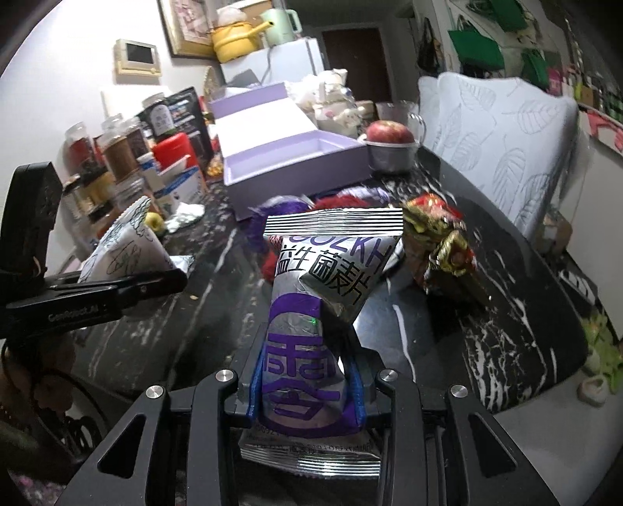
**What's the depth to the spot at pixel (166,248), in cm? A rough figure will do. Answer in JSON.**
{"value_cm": 34}

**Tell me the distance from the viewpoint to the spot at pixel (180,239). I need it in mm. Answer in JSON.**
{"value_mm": 346}

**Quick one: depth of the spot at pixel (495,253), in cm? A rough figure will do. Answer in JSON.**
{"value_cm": 19}

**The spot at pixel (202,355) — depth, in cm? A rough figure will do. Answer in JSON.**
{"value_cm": 18}

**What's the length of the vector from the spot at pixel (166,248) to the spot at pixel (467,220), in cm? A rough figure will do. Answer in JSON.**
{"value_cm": 43}

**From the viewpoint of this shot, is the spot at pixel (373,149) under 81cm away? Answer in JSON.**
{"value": true}

